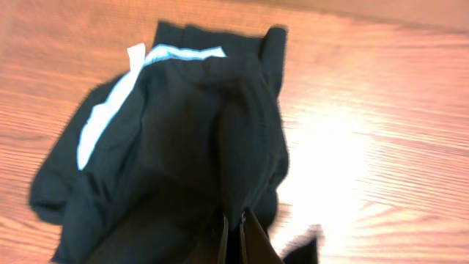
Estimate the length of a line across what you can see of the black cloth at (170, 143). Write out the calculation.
Actual size ≈ 32.7 cm
Opposite edges: (56, 143), (284, 143)
Size in the image = 284 - 56 = 228 px
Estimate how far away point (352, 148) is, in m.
0.32
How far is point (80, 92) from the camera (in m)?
0.36
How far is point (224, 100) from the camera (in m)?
0.32
